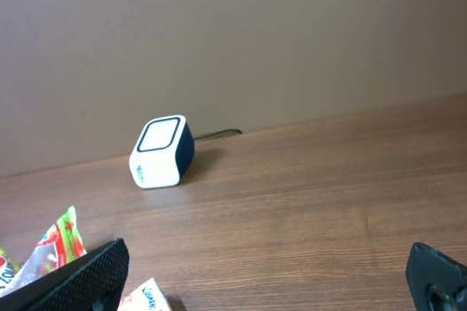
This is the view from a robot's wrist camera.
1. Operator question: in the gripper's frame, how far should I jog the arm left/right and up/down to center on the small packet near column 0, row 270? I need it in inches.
It's 11.9 in left and 7.4 in down.
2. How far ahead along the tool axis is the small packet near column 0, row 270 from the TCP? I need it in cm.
Around 16.5 cm forward.
